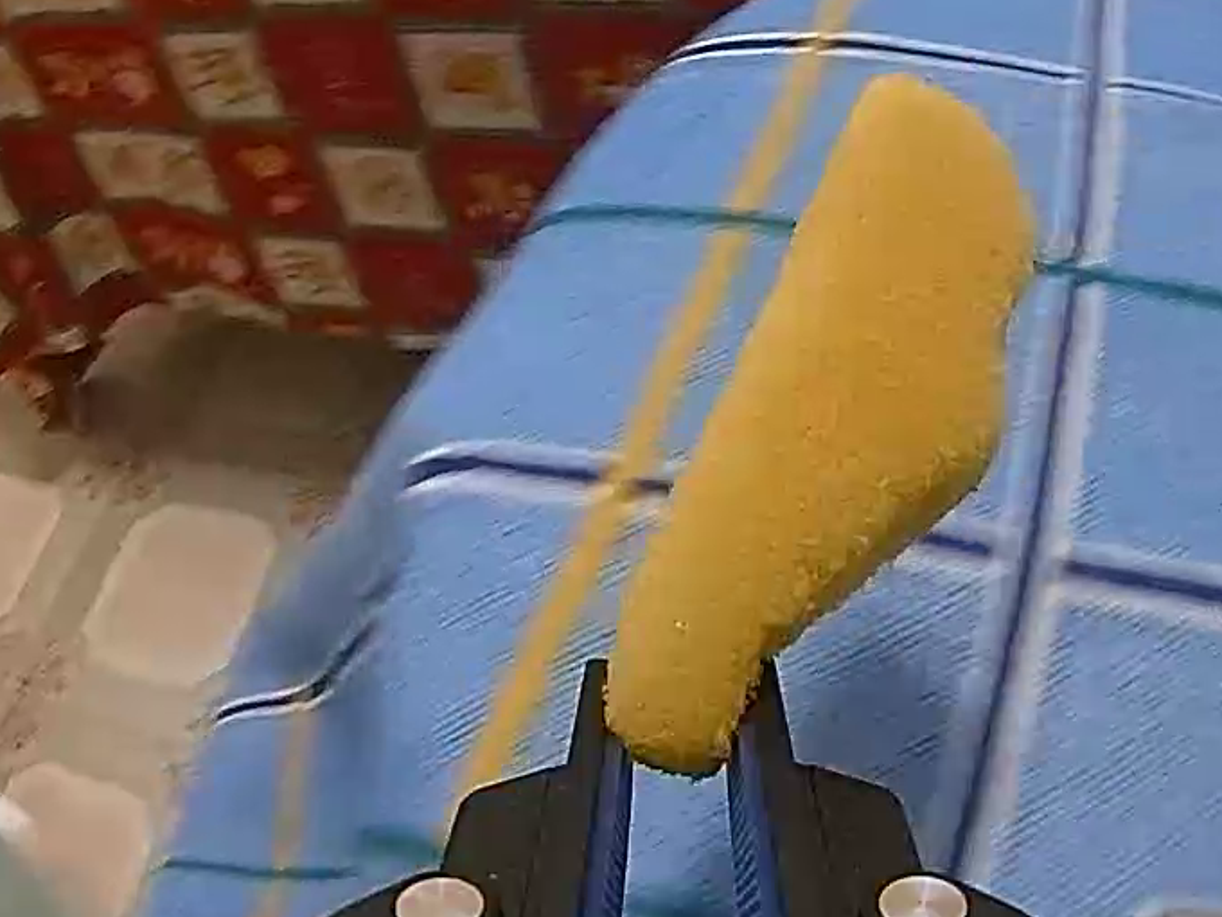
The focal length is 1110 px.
Say the yellow sponge @ (858, 412) is blown leftward. Does it drift toward the edge or the middle of the image?
Answer:
the middle
Imagine wiping the image blank with a sideways stroke beginning at the left border. Does the yellow sponge @ (858, 412) vanish ahead of the centre point?
Answer:
no
